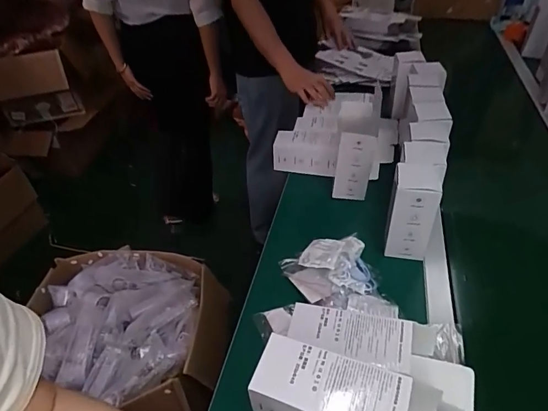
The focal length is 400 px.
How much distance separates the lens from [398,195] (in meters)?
0.66

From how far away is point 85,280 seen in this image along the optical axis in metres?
1.16

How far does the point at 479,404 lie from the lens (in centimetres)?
95.2

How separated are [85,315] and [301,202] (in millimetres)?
668

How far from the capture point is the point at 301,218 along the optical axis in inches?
35.35

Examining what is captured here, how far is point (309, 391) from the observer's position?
42.7 centimetres

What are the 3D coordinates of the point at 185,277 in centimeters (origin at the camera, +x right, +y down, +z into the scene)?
(-27.4, 22.2, 124.2)

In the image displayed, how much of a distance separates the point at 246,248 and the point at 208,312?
83.4 centimetres

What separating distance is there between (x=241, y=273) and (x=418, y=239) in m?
1.43

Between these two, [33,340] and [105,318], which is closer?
[33,340]

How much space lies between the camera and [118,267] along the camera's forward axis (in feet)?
3.94

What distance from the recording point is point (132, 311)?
43.59 inches

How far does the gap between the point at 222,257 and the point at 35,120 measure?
45.81 inches

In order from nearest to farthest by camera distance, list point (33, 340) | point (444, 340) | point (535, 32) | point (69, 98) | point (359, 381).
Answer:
point (33, 340) → point (359, 381) → point (444, 340) → point (535, 32) → point (69, 98)

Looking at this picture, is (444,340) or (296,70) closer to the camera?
(444,340)

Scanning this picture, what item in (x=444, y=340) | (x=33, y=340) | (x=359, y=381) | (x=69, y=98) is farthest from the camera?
(x=69, y=98)

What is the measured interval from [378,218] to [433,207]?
0.14 m

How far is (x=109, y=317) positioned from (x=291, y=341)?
79.4cm

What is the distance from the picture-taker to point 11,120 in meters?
2.04

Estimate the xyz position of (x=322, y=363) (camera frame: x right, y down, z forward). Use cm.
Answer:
(5.4, 17.6, 44.6)

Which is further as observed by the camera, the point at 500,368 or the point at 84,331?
the point at 84,331

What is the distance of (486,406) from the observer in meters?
0.95

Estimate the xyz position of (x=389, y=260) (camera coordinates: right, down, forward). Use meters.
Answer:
(0.214, 0.102, 0.744)
